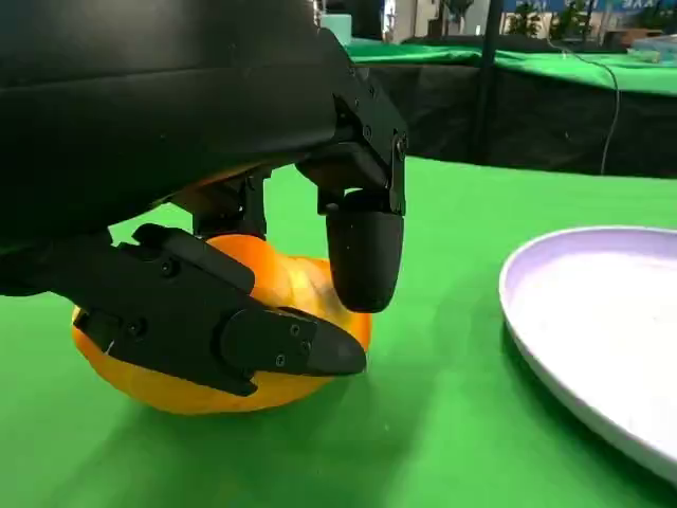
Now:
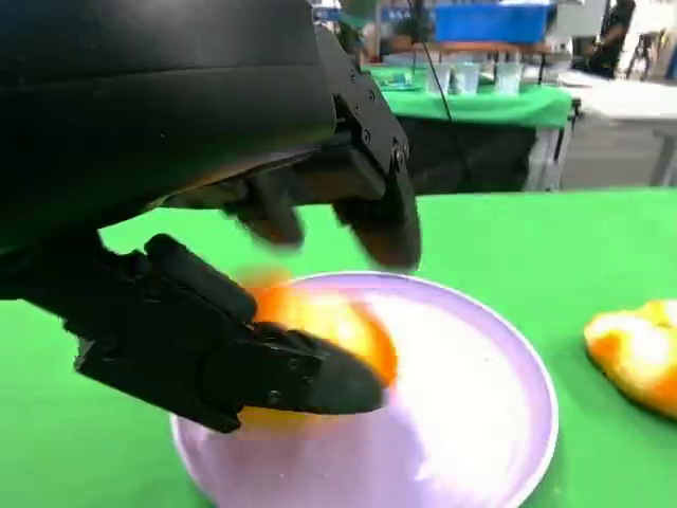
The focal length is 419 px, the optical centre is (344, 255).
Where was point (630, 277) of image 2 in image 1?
out of view
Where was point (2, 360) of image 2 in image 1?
[298, 248]
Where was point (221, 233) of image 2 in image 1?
[473, 185]
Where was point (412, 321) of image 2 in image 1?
out of view
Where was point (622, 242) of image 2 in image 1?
out of view
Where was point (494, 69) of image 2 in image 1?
out of view
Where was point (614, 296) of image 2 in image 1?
out of view
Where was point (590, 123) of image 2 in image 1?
out of view
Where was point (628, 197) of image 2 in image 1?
out of view
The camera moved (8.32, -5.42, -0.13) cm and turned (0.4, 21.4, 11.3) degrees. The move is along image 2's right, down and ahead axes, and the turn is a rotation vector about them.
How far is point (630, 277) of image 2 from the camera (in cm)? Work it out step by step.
Match in image 1: out of view, so can't triangulate
Depth ≈ 35.2 cm
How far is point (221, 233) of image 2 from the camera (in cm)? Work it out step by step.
Match in image 1: (473, 185)
Lens distortion: small
With the camera's turn undone = (473, 185) rotated by (-0.4, -21.4, -11.3) degrees = (298, 183)
Parallax in x = 298 − 221 = 77 px
Pixels from centre = 298 − 344 = -46 px
Depth = (focal length × move right − pixels from centre × move ahead) / parallax = (419 × 8.32 − (-46) × (-0.13)) / 77 = (3486.08 − 5.98) / 77 = 3480.1 / 77 = 45.2 cm
